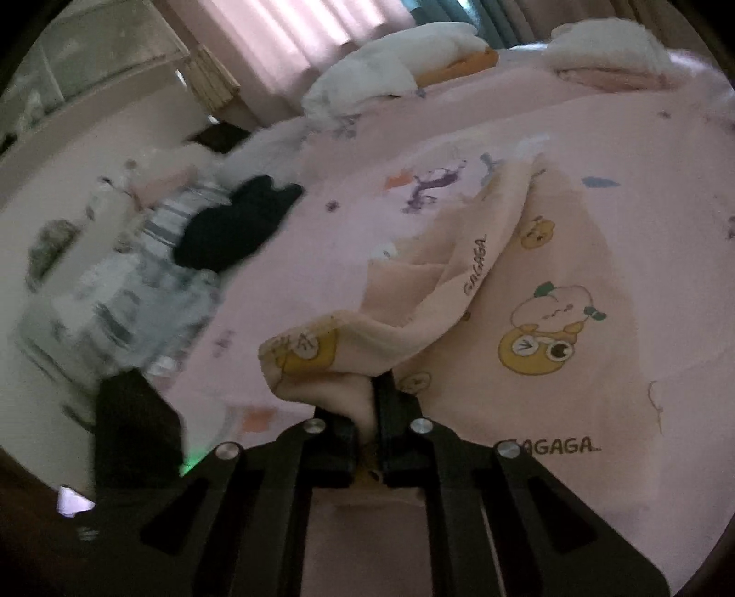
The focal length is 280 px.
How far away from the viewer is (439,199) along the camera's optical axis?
316 mm

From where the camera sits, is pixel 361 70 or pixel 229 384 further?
pixel 361 70

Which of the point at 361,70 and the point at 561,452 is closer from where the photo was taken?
the point at 561,452

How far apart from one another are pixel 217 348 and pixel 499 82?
68.2cm

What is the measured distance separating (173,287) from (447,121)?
712 millimetres

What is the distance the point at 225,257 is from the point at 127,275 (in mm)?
312

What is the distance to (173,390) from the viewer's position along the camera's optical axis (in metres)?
0.345

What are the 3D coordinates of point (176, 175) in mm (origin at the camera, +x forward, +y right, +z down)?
(727, -642, -415)

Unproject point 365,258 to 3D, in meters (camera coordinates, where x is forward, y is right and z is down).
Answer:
(0.307, -0.002, -0.044)

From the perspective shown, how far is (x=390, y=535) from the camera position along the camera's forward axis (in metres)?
0.112

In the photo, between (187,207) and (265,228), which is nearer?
(265,228)

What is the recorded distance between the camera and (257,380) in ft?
0.854

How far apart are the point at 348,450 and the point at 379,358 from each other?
34 millimetres

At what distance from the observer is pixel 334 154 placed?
0.643 meters

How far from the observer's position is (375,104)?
0.566m

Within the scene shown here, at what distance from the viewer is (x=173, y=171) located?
0.733 m

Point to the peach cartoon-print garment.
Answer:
[542,294]

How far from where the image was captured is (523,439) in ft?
0.311
